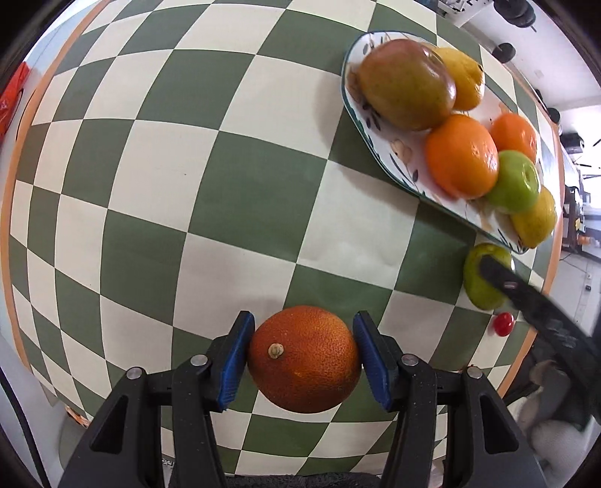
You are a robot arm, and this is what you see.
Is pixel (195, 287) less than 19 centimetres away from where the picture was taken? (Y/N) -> Y.
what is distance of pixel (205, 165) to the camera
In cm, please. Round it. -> 13 centimetres.
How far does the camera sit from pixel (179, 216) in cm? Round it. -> 13 centimetres.
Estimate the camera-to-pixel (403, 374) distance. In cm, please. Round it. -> 7 centimetres.
